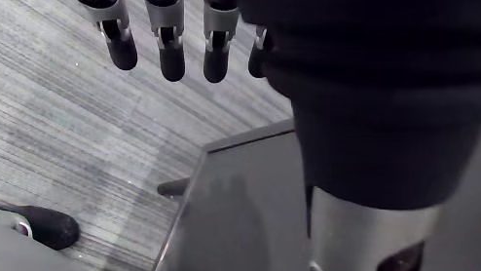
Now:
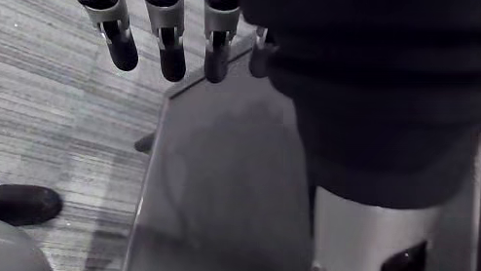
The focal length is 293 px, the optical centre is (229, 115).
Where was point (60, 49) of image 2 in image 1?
[109, 88]
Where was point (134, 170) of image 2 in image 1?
[154, 212]
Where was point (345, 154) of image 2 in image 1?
on the gripper
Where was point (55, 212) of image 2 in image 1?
[72, 241]
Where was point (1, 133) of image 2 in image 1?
[41, 156]
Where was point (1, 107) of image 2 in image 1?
[47, 133]
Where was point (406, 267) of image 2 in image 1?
on the gripper
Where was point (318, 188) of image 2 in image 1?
on the gripper
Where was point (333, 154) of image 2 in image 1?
on the gripper
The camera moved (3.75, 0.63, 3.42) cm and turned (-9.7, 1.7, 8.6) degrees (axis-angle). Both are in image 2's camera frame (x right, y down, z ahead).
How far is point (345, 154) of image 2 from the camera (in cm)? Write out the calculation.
Match in image 1: it moves with the camera, so can't triangulate
Depth by eye ≈ 6.0 cm
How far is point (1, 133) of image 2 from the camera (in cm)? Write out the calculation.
Match in image 1: (41, 156)
Lens distortion: small
With the camera's turn undone = (41, 156) rotated by (9.7, -1.7, -8.6) degrees = (37, 135)
Shift in x = 37 - 1 = 36 px
Pixels from centre = 37 - 229 = -192 px
Depth = (focal length * move right - pixels from centre * move ahead) / shift = (293 * 3.75 - (-192) * 3.42) / 36 = (1098.75 - (-656.64)) / 36 = 1755.39 / 36 = 48.8 cm
